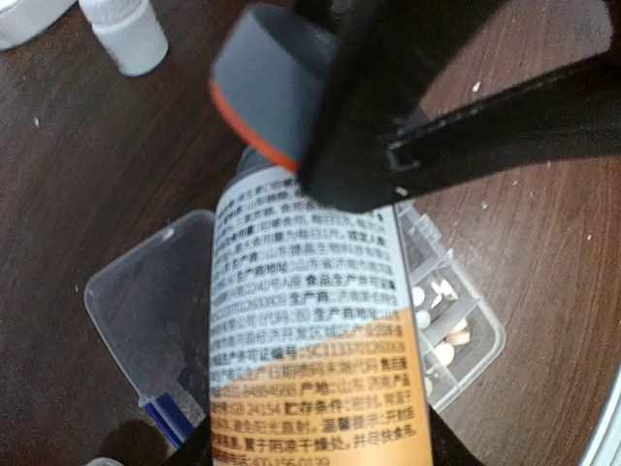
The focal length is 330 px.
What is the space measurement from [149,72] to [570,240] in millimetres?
264

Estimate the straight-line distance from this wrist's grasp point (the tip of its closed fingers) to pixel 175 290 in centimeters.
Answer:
8.4

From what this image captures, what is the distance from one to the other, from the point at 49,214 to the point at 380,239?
0.172 meters

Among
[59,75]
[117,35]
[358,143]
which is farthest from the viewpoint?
[59,75]

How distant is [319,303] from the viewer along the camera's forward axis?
0.056m

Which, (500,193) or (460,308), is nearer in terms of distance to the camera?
(460,308)

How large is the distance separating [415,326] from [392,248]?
0.018 metres

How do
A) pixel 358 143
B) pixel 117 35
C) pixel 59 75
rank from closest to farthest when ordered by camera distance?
pixel 358 143, pixel 117 35, pixel 59 75

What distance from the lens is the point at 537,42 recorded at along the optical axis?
18.3 centimetres

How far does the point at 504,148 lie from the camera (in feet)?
0.147

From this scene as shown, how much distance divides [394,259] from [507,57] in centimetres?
20.5

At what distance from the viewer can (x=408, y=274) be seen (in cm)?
7.1

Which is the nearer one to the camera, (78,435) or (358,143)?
(358,143)

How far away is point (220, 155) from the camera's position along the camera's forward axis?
14.6cm

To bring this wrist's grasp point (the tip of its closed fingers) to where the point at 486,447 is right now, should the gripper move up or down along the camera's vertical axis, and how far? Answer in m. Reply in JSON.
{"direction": "down", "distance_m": 0.054}

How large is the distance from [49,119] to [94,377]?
152 millimetres

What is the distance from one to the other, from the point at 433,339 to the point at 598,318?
127 millimetres

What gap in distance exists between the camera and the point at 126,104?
147 millimetres

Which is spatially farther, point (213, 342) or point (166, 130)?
point (166, 130)

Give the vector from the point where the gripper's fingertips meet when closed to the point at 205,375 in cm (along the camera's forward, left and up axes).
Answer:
(3.7, 5.1, -0.5)

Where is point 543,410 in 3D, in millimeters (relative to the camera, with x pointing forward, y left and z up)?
(138, -127, -95)

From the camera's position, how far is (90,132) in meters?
0.143

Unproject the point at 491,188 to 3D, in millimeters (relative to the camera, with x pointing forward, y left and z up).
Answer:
(156, -91, 29)

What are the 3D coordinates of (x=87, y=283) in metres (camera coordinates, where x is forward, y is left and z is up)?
(0.131, 0.113, -0.020)

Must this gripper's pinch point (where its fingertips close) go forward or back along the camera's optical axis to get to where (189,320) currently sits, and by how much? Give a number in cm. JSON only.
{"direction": "forward", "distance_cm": 4.0}

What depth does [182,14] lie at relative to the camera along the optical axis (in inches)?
6.30

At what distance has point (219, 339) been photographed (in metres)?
0.061
